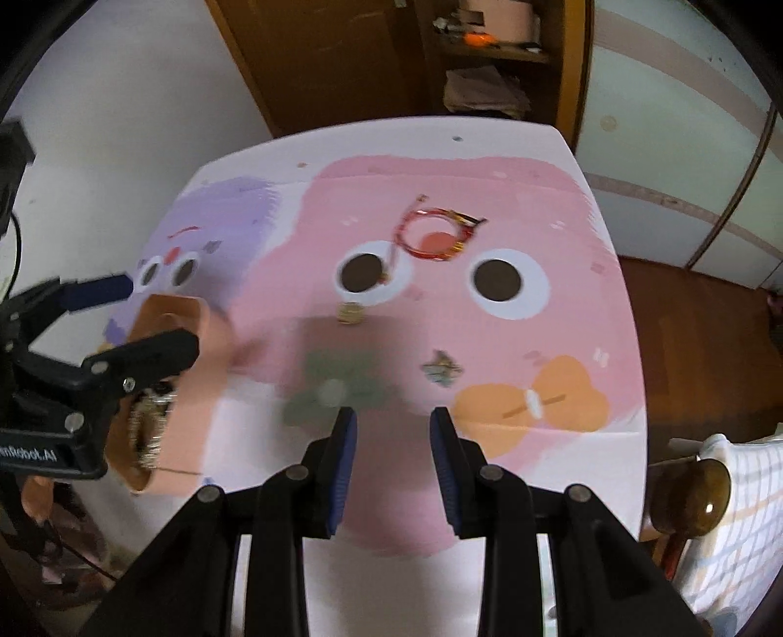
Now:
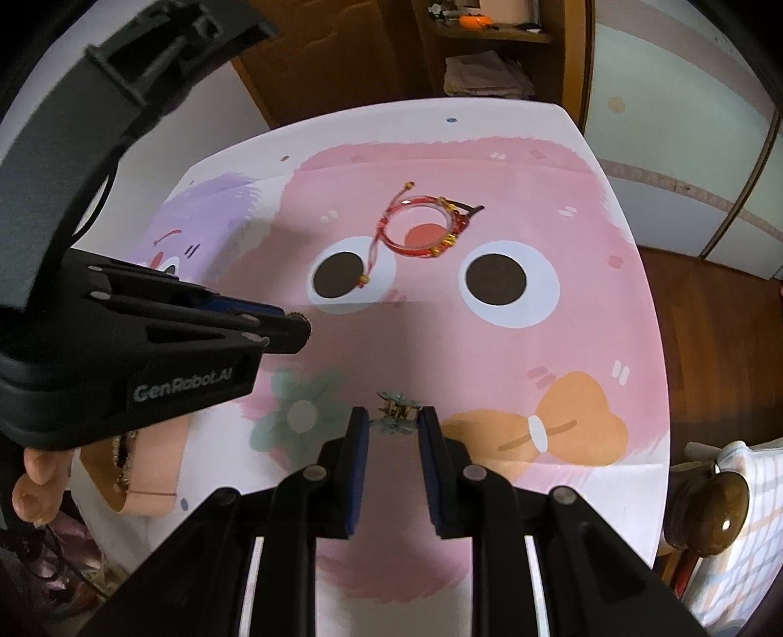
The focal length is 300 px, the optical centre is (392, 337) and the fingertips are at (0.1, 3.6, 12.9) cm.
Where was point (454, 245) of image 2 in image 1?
[462, 251]
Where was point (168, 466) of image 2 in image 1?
[192, 447]
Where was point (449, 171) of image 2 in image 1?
[456, 186]
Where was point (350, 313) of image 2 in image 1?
[373, 305]
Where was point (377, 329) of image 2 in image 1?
[398, 318]
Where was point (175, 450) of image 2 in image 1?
[200, 430]
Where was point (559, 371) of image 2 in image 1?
[550, 355]
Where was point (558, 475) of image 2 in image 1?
[552, 438]
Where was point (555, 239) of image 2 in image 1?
[547, 249]
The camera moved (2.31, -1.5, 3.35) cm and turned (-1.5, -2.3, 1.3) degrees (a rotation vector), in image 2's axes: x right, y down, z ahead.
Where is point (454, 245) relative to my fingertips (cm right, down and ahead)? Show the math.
Match in image 1: (462, 251)
Lens distortion: too large to triangulate
Depth by eye ≈ 20.5 cm
Right of the camera ≈ 4.4 cm
Down from the camera ≈ -6.6 cm
Offset = (right, down, depth) − fingertips = (4.4, -6.6, 20.5) − (0.1, 3.6, 12.9) = (4.3, -10.2, 7.6) cm
Would the fingertips close on that exact spot? no
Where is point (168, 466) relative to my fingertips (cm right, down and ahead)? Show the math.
Match in image 1: (192, 447)
Lens distortion: too large to triangulate
Depth by eye ≈ 17.0 cm
Right of the camera ≈ -17.6 cm
Down from the camera ≈ 10.1 cm
Offset = (right, down, depth) − fingertips = (-17.6, 10.1, 17.0) − (0.1, 3.6, 12.9) = (-17.7, 6.5, 4.1) cm
Would the fingertips close on that exact spot? no
